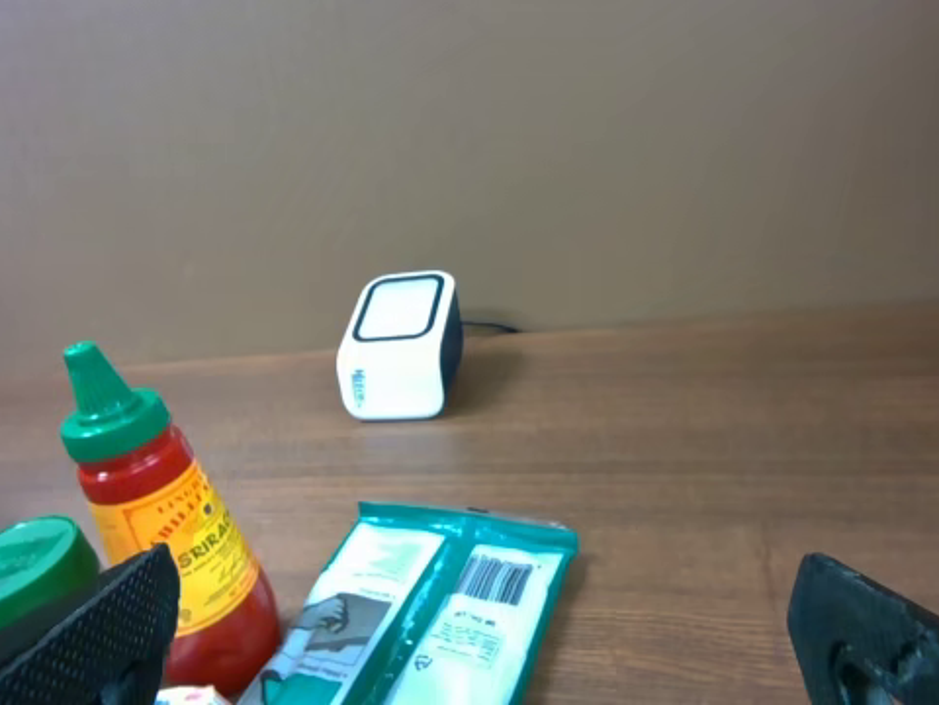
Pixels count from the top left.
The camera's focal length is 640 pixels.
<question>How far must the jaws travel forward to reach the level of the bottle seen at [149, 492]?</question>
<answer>142mm</answer>
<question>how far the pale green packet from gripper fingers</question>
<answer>230mm</answer>
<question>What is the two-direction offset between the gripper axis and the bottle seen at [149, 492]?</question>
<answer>left: 140mm, down: 91mm</answer>
